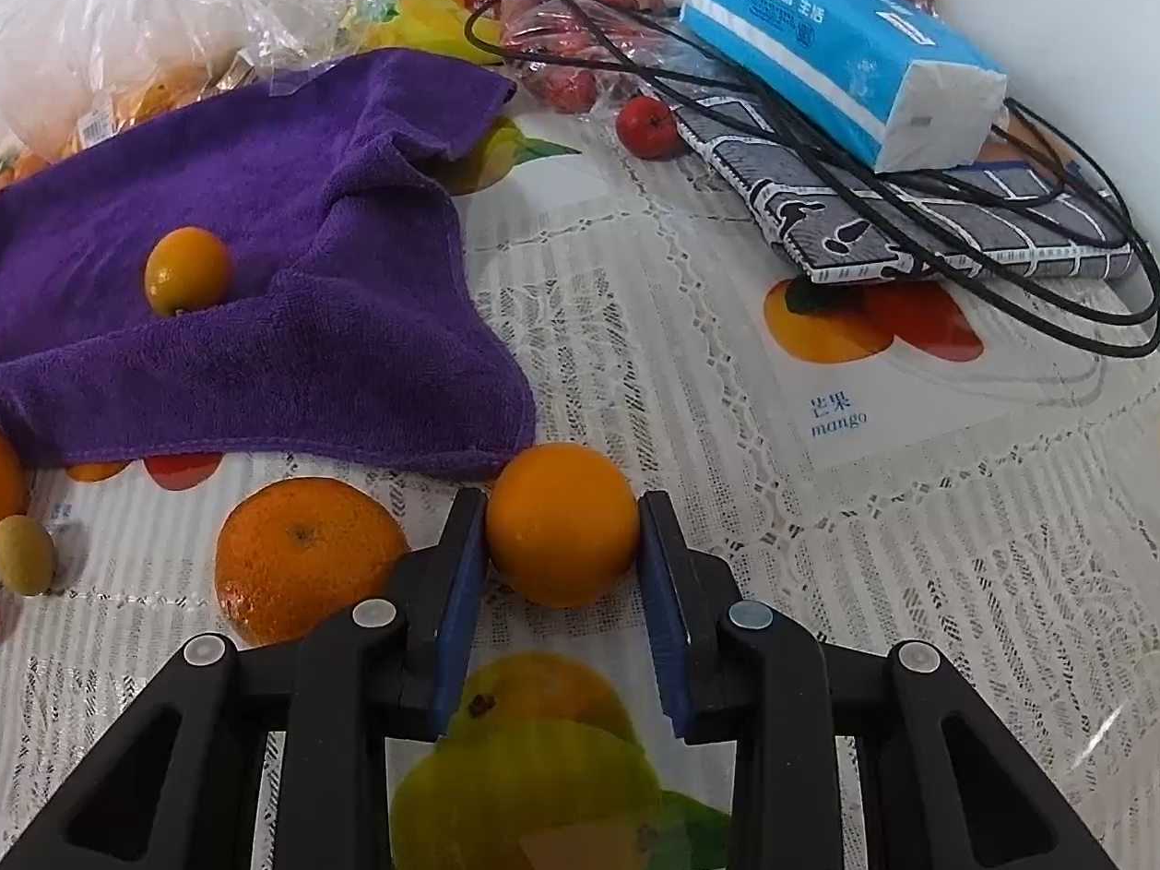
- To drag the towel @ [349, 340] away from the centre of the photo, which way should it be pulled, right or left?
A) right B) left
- B)
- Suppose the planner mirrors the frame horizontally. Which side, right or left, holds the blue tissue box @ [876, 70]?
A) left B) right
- A)
